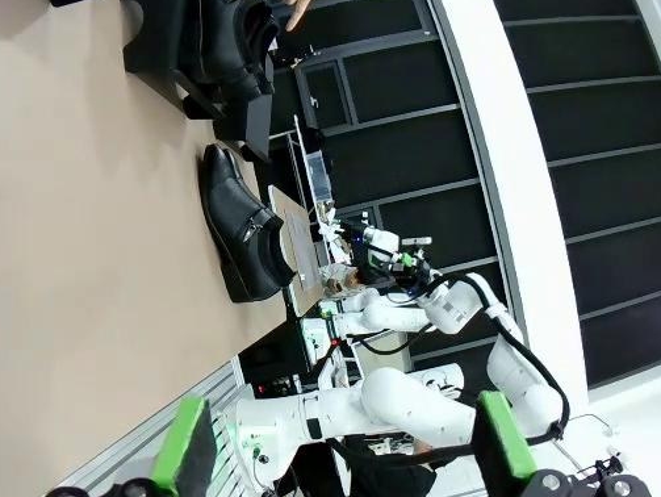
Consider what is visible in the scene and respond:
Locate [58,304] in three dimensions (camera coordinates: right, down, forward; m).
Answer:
(-0.209, 0.040, 0.322)

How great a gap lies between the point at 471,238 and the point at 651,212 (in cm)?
195.8

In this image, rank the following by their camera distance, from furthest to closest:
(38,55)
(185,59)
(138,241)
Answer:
1. (185,59)
2. (138,241)
3. (38,55)

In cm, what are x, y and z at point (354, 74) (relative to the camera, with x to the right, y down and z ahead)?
(24.4, -187.6, 489.2)

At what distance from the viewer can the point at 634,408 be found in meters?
3.574

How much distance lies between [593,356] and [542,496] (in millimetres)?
4847

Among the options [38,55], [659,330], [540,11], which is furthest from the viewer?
[540,11]

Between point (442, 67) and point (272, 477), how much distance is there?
471.3 cm

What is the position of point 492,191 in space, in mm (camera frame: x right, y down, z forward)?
(1567, -568, 4431)

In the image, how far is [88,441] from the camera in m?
0.308

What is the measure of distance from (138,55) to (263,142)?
529mm

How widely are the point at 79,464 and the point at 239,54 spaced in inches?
19.12

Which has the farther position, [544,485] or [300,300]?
[300,300]

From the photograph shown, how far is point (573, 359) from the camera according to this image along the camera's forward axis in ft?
13.098

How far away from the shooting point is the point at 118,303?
0.417 m

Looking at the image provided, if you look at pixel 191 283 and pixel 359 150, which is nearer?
pixel 191 283

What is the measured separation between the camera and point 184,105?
2.400ft

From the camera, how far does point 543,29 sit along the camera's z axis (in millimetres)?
4331

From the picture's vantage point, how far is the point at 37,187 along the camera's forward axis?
324 mm

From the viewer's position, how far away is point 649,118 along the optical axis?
13.525 feet

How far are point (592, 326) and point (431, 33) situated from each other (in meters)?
3.499

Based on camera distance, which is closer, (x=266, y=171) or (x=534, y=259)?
(x=534, y=259)

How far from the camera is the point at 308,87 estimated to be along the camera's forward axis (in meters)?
4.962
